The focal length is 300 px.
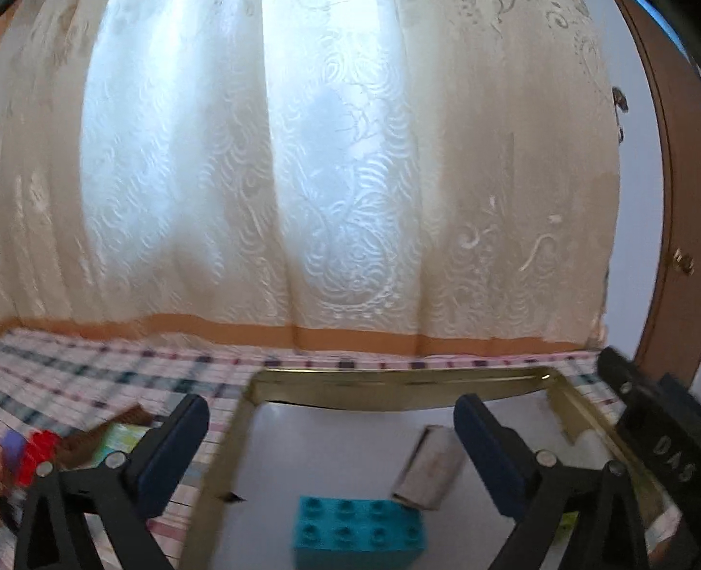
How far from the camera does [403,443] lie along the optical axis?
20.6 cm

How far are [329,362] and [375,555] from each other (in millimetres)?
241

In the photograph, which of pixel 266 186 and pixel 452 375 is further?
pixel 266 186

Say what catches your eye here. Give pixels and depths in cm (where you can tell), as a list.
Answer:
- white charger block (428, 470): 11.1 cm
- red brick (35, 458)
- teal studded brick (358, 533): 10.0 cm
- cream curtain (291, 175): 28.8 cm

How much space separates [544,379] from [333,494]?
0.226 metres

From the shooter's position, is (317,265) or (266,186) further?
(317,265)

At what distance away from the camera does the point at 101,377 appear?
0.244 m

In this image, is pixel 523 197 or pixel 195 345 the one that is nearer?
pixel 523 197

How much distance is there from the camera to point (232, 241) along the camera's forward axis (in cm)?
29.5

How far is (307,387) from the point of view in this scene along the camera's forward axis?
0.756 ft

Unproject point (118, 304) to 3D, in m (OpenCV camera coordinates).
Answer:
(-0.316, 0.020, 0.313)

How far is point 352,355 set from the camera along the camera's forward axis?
344 millimetres

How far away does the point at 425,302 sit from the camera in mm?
342

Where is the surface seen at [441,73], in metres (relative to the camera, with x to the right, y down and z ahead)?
(0.105, -0.238, 0.257)

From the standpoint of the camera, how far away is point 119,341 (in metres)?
0.321

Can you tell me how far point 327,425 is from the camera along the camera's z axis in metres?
0.218

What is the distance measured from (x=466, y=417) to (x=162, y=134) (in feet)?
1.368

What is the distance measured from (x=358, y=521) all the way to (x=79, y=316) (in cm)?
47.1
